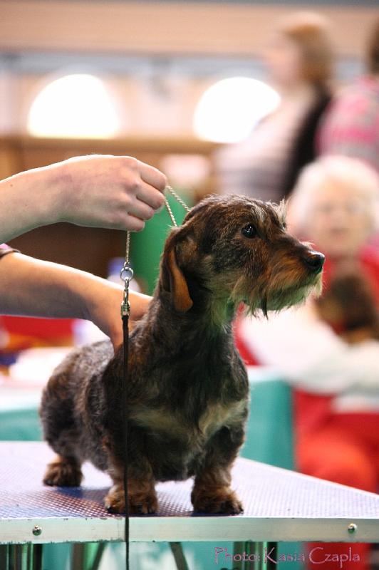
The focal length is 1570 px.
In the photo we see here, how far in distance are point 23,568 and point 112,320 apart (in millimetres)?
515

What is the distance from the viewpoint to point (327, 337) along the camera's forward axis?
16.4ft

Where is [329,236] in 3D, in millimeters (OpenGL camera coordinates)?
(464, 162, -5191)

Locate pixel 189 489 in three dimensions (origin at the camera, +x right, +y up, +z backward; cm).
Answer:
(0, -36, -275)

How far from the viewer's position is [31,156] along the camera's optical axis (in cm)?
1258

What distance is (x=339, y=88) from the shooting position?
26.2 feet

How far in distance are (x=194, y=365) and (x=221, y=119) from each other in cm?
1330

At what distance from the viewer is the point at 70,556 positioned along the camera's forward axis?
130 inches

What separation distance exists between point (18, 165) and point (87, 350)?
390 inches

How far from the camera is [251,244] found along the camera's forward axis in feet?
7.55

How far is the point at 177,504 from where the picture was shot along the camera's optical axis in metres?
2.43

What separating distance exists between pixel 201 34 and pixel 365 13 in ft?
5.50

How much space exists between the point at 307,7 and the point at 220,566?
13.2 metres

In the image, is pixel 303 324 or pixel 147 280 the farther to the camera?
pixel 147 280

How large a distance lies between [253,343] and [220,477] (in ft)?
9.08

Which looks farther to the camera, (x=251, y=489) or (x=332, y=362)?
(x=332, y=362)

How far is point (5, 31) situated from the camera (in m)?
15.3

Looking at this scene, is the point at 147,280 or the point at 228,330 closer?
the point at 228,330

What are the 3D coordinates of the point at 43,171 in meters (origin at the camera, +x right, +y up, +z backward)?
(-0.21, 0.16, -2.22)

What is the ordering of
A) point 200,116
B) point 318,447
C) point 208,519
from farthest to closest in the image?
point 200,116
point 318,447
point 208,519

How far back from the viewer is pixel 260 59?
15.6m

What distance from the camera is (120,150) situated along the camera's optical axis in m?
12.2

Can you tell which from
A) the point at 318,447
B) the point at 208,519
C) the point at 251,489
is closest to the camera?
the point at 208,519
